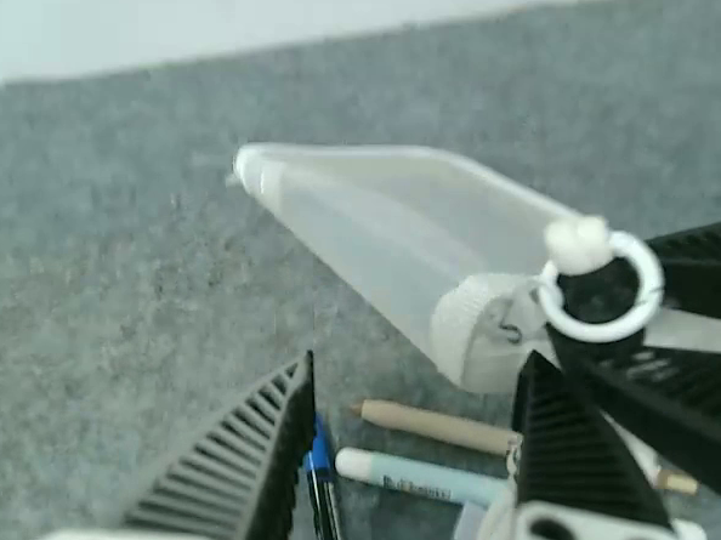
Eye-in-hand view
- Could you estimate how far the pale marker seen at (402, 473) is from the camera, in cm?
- 21.0 cm
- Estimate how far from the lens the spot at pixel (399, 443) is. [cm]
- 22.0 cm
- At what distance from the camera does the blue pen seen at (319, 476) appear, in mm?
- 212 mm
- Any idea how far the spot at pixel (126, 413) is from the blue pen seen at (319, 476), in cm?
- 8.8 cm
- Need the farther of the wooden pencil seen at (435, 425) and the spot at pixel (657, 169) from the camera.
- the spot at pixel (657, 169)
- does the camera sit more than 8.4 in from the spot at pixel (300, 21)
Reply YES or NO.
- YES
